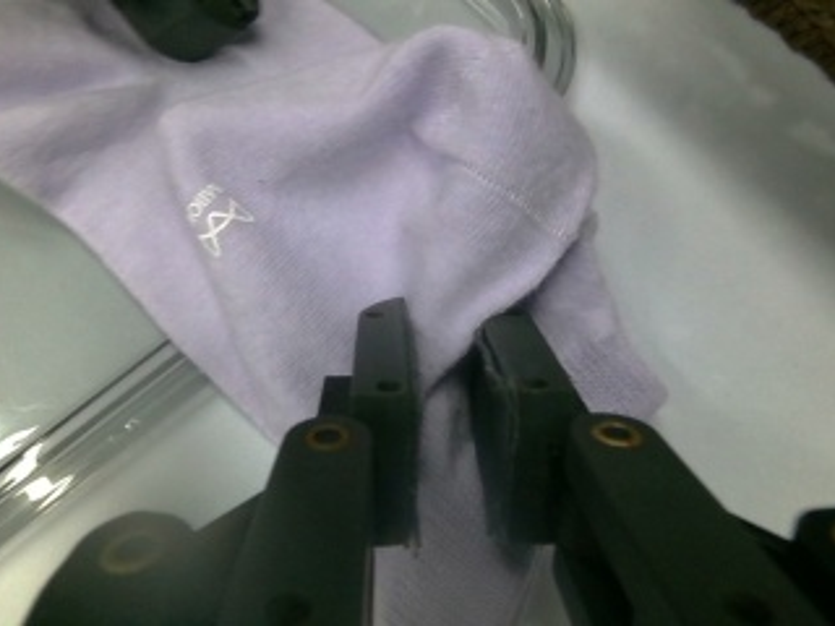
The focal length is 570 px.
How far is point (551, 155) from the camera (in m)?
0.091
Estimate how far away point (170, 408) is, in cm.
11.8
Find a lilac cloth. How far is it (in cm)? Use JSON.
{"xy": [317, 176], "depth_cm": 10.0}
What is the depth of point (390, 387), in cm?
7.4
